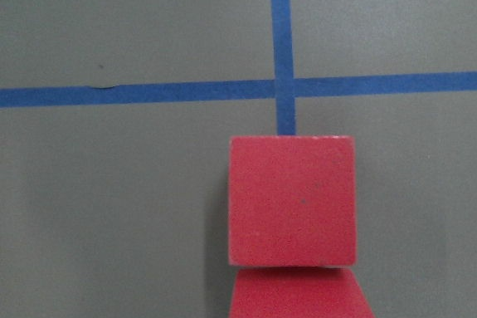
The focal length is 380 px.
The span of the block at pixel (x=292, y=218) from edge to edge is 49 mm.
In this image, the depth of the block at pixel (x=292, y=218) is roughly 151 mm.
